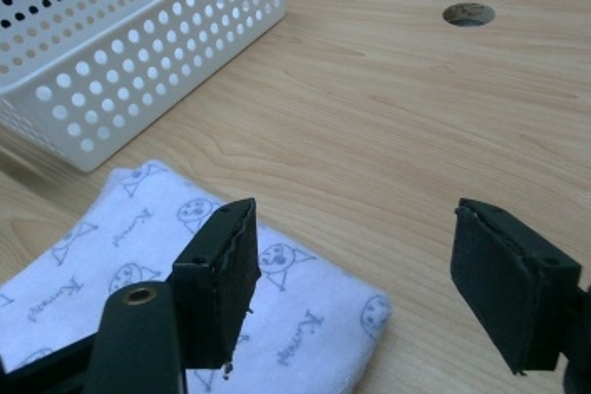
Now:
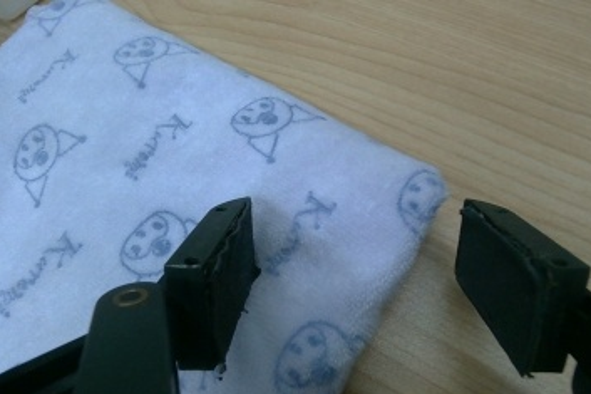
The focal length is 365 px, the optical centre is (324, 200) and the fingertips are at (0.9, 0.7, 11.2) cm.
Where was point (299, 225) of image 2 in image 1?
[301, 331]
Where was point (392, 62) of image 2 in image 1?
[361, 209]
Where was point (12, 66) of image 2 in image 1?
[108, 219]
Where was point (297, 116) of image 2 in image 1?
[298, 257]
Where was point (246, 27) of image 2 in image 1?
[261, 181]
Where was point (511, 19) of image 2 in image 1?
[440, 177]
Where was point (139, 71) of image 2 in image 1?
[195, 226]
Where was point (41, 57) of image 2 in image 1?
[127, 213]
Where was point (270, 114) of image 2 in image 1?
[280, 257]
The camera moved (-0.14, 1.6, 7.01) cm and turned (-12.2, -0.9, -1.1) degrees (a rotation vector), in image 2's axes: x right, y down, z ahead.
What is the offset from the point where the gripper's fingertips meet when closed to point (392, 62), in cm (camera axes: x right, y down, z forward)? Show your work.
Same point in image 1: (361, 209)
Lens distortion: small
Corrected for the turn = (361, 209) rotated by (12.2, 0.9, 1.1) degrees = (368, 131)
Parallax in y = 131 - 62 = 69 px
Pixels from centre = 131 - 200 = -69 px
Depth = (focal length × move down - pixels from centre × move ahead) / parallax = (365 × 1.6 - (-69) × 7.01) / 69 = (584 - (-483.69)) / 69 = 1067.69 / 69 = 15.5 cm
Right of the camera = (x - centre x) × depth / focal length = (392 - 324) × 15.5 / 365 = 2.9 cm
Down from the camera = (y - centre y) × depth / focal length = (62 - 200) × 15.5 / 365 = -5.9 cm
Offset = (right, down, depth) - fingertips = (2.9, -5.9, 15.5) - (0.9, 0.7, 11.2) = (2.0, -6.6, 4.3) cm
If I closed now, would that point be between the fingertips? no
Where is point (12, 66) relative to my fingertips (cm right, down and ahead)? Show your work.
Same point in image 1: (108, 219)
Lens distortion: small
Corrected for the turn = (108, 219) rotated by (12.2, 0.9, 1.1) degrees = (113, 137)
Parallax in x = 113 - 12 = 101 px
Pixels from centre = 113 - 324 = -211 px
Depth = (focal length × move right - pixels from centre × move ahead) / parallax = (365 × (-0.14) - (-211) × 7.01) / 101 = (-51.1 - (-1479.11)) / 101 = 1428.01 / 101 = 14.1 cm
Right of the camera = (x - centre x) × depth / focal length = (12 - 324) × 14.1 / 365 = -12.1 cm
Down from the camera = (y - centre y) × depth / focal length = (66 - 200) × 14.1 / 365 = -5.2 cm
Offset = (right, down, depth) - fingertips = (-12.1, -5.2, 14.1) - (0.9, 0.7, 11.2) = (-13.0, -5.9, 2.9) cm
If I closed now, would that point be between the fingertips? no
